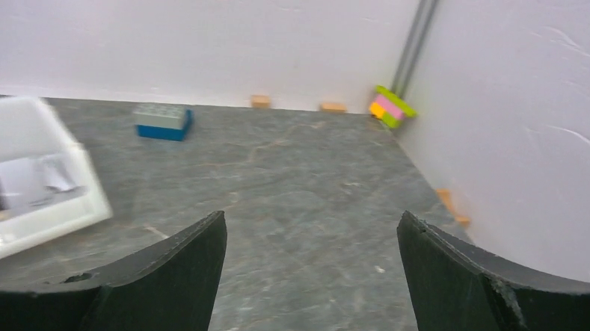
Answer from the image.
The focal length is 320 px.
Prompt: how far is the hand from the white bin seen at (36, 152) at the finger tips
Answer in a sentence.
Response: The white bin is 41.7 cm away.

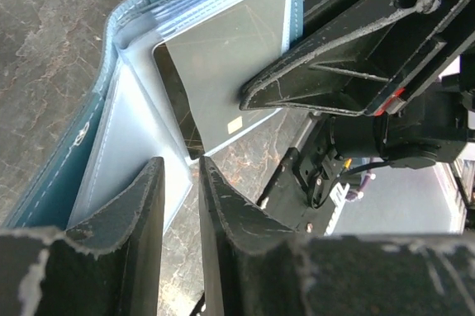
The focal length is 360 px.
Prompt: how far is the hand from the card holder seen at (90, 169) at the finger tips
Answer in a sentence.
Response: The card holder seen at (90, 169) is 5.2 cm away.

